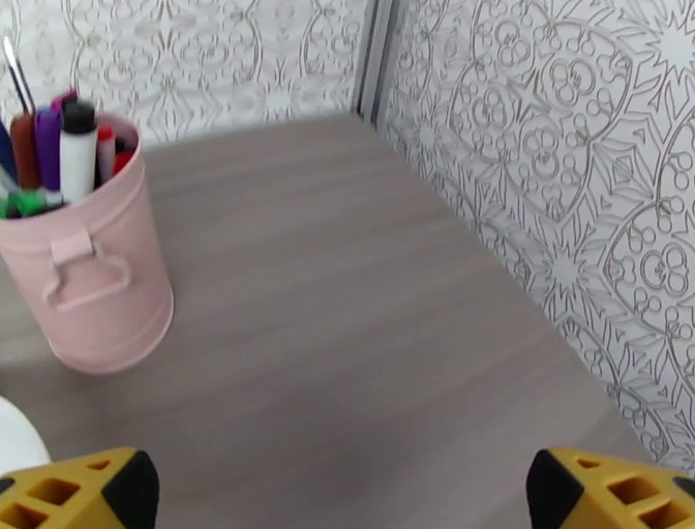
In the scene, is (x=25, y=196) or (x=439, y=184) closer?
(x=25, y=196)

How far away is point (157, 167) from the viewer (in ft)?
1.149

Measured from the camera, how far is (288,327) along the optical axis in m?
0.257

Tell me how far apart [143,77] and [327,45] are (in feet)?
0.672

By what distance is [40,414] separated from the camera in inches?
7.34

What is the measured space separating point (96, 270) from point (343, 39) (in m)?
0.392

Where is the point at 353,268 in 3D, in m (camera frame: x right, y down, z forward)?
(0.004, 0.003, 0.298)

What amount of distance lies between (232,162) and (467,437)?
0.290 metres

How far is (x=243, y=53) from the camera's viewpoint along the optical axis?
405 mm

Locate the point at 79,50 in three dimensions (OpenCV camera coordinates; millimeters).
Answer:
(-246, -196, 301)

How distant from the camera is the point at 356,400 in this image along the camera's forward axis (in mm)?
230

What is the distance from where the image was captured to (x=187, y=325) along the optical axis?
0.812 feet

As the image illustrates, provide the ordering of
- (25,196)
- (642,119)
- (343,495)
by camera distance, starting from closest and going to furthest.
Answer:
(25,196), (343,495), (642,119)

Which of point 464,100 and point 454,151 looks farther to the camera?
point 454,151

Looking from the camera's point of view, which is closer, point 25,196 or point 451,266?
point 25,196

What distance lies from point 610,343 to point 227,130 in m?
0.400

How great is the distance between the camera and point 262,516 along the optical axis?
0.178 meters

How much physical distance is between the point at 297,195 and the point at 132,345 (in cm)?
18.1

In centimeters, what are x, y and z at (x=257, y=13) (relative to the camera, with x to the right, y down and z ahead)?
(-9.2, -25.4, 38.2)

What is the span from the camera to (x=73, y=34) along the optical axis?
0.288m

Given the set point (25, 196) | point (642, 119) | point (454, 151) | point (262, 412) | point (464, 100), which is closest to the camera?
point (25, 196)

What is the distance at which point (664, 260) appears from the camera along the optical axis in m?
0.250

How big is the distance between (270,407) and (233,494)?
53 millimetres
